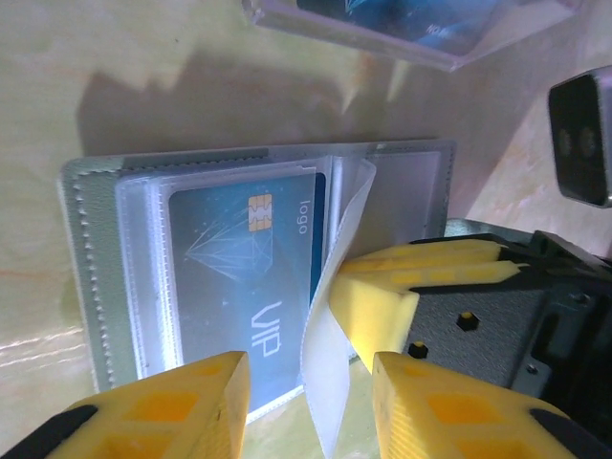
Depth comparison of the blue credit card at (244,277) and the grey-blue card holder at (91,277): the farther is the blue credit card.
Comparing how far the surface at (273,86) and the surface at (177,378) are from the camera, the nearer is the surface at (177,378).
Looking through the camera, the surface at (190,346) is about 11.4 centimetres away.
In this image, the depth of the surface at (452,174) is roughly 19.1 centimetres.
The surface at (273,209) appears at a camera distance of 11.8 centimetres.
